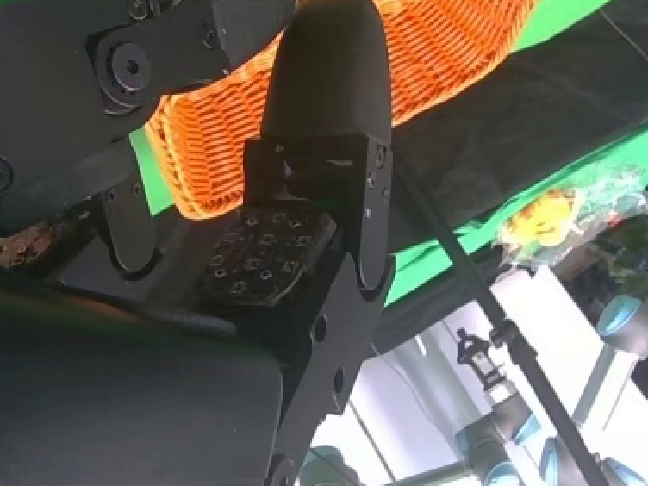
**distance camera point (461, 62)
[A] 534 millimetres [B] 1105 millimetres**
A

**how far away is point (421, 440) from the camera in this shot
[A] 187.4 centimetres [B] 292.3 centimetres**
A

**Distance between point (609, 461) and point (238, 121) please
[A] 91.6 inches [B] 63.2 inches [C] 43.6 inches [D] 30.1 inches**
B

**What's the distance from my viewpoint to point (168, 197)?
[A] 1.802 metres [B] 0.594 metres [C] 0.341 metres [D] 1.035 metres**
B

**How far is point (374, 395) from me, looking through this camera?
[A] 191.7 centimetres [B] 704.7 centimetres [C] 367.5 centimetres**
A

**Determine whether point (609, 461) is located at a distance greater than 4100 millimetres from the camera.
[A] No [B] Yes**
A

